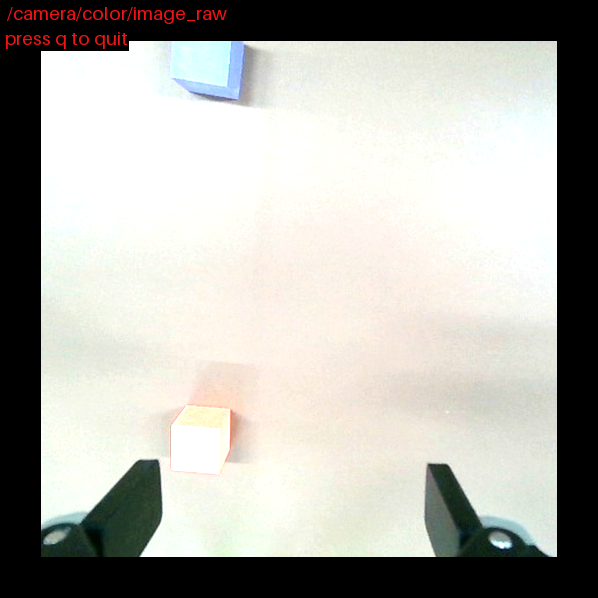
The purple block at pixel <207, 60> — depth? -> Close to 459 millimeters.
